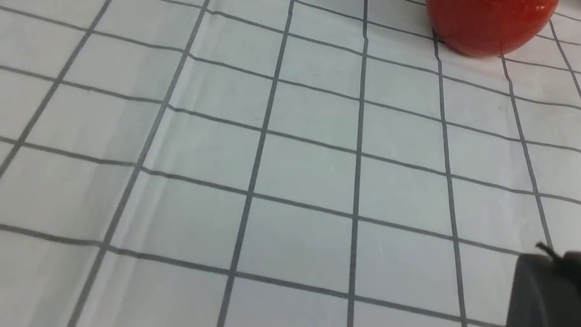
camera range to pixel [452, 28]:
30.7 centimeters
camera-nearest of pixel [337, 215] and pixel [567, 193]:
Pixel [337, 215]
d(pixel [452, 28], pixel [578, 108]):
9.6 centimeters
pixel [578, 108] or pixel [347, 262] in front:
Pixel [347, 262]
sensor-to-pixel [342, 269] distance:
21.7 centimeters
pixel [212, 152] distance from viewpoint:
24.0 centimeters
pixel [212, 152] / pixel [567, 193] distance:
17.5 centimeters
